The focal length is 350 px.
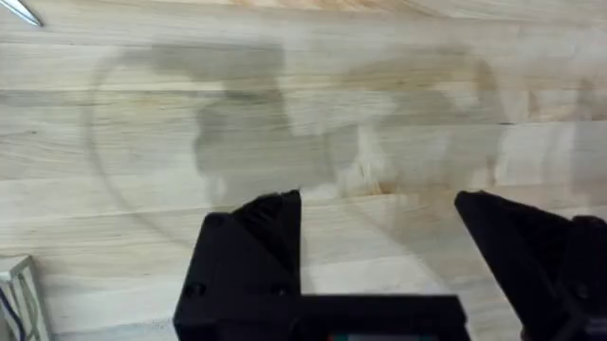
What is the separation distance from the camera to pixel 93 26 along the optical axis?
35.9 centimetres

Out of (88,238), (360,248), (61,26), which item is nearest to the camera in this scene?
(61,26)

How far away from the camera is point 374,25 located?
0.425m

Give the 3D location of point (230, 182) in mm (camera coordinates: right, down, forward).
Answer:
(-85, 10, 421)

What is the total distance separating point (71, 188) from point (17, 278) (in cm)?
11.3

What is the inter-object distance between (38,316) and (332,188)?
1.225 feet

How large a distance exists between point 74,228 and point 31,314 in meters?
0.108

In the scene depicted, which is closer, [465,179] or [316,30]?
[316,30]

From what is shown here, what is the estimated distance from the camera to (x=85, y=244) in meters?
0.397

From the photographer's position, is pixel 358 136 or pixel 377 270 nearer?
pixel 358 136

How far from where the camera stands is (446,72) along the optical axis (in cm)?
45.8

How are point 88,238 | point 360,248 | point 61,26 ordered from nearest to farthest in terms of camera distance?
1. point 61,26
2. point 88,238
3. point 360,248

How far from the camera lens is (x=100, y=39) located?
36.2 cm

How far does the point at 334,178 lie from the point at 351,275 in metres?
0.142

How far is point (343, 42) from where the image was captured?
42.0 centimetres

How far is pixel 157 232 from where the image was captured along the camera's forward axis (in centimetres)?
41.2

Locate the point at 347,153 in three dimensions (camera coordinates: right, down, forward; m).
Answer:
(0.061, -0.026, 0.447)

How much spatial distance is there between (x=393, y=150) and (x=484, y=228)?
30.3 cm

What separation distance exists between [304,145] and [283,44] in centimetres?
12.2

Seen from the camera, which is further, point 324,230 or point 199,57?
point 324,230

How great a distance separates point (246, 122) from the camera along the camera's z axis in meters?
0.411

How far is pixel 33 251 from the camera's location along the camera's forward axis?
0.386m

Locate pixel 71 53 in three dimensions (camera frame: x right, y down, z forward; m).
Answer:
(-0.238, -0.125, 0.359)
